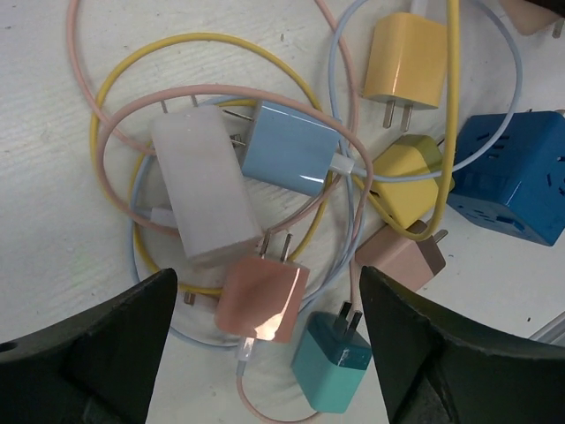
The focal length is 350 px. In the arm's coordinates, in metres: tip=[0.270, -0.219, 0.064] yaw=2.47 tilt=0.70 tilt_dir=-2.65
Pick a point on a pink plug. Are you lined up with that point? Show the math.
Pink plug: pixel (262, 300)
Going straight down, the gripper lands at: (253, 251)
Error right in the image: about 0.004 m
Error up in the image: about -0.026 m
Image right, in the arm's axes = (cos(yaw), sin(yaw)) = (cos(2.47), sin(2.47)) = (-0.783, 0.622)
Image up, in the arm's axes = (-sin(yaw), cos(yaw)) = (-0.622, -0.783)
Move = error right * image right + error up * image up = 0.004 * (-0.783, 0.622) + (-0.026) * (-0.622, -0.783) = (0.013, 0.023) m
Target = tip + move = (0.270, -0.219) + (0.013, 0.023) = (0.283, -0.196) m
Distance to move = sqrt(0.013^2 + 0.023^2) = 0.026 m
Lined up (within 0.02 m)? 0.026 >= 0.02, so no
